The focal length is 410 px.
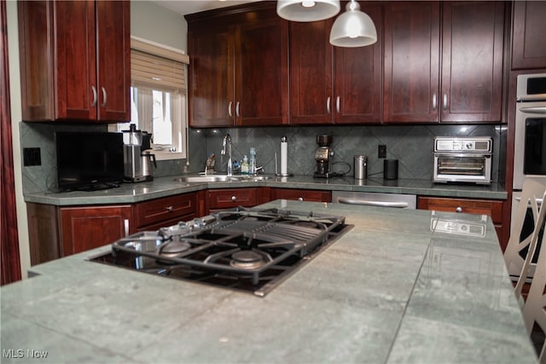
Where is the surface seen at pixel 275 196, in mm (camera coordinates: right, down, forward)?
(26, 125, 3543)

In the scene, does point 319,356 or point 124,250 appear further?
point 124,250

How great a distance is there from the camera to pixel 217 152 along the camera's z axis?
4.49m

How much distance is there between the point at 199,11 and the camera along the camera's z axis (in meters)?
4.00

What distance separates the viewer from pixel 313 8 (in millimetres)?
1785

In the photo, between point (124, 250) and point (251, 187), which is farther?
point (251, 187)

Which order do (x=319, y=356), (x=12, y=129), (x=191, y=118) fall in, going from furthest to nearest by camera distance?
(x=191, y=118) → (x=12, y=129) → (x=319, y=356)

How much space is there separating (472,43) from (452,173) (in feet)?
3.27

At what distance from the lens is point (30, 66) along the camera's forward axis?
2.62 m

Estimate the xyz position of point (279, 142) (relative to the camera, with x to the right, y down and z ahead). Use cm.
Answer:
(7, -40, 419)

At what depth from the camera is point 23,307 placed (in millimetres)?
819

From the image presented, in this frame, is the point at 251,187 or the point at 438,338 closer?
the point at 438,338

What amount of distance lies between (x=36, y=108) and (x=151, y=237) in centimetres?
186

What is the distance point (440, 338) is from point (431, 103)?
285cm

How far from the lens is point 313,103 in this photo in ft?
11.9

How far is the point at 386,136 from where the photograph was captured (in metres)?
3.74

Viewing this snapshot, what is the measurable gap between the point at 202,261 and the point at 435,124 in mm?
2815

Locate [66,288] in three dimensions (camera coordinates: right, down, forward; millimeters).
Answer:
(-469, 242, 930)

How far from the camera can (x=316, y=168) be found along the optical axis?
3.94m

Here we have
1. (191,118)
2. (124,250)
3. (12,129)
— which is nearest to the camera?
(124,250)

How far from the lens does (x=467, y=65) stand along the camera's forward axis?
312 cm

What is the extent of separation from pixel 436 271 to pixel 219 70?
132 inches

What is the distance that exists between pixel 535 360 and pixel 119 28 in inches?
120
